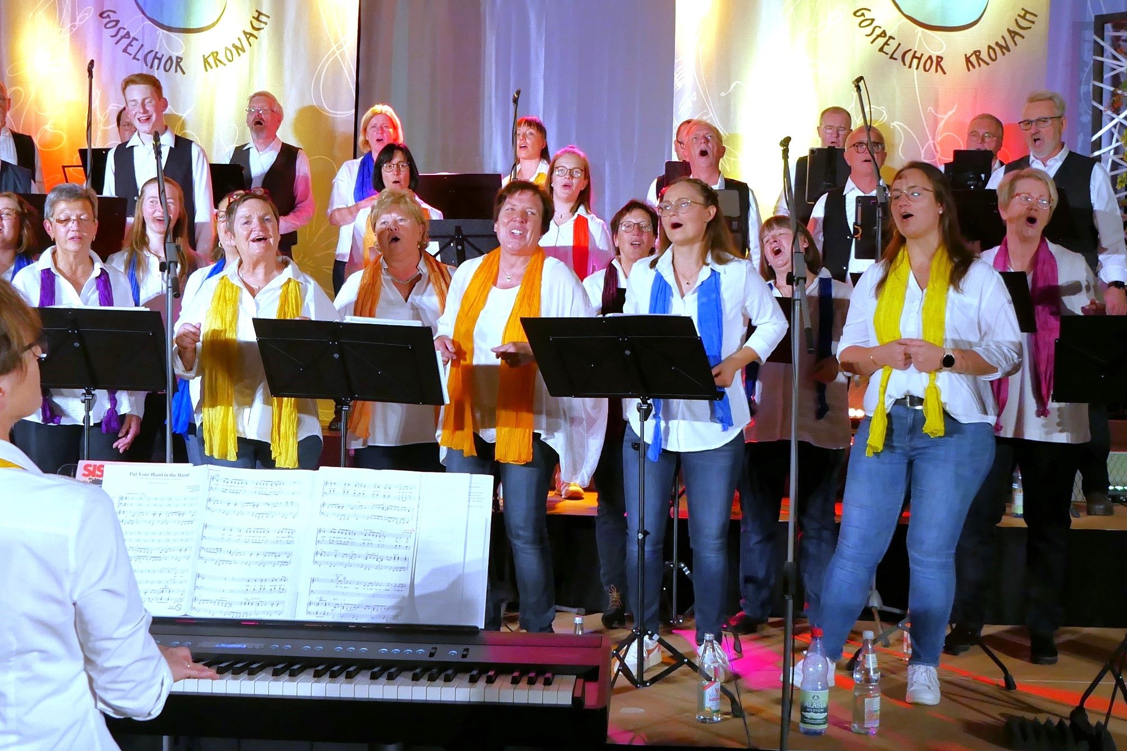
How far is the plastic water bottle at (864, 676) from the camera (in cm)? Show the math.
Endpoints: (869, 630), (866, 735)
Real span ≈ 29.2 cm
Span in pixels = √((869 − 866)² + (735 − 630)²) = 105 px
Focal length ≈ 1350 px
Depth = focal length × real span / span in pixels = 1350 × 29.2 / 105 = 375.4 cm
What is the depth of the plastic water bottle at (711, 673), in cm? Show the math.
Endpoints: (711, 635), (708, 722)
Real span ≈ 25.4 cm
Span in pixels = √((711 − 708)² + (722 − 635)²) = 87 px
Depth = focal length × real span / span in pixels = 1350 × 25.4 / 87 = 394.1 cm
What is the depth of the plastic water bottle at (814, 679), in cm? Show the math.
Endpoints: (819, 637), (806, 735)
Real span ≈ 27.6 cm
Span in pixels = √((819 − 806)² + (735 − 637)²) = 99 px
Depth = focal length × real span / span in pixels = 1350 × 27.6 / 99 = 376.4 cm
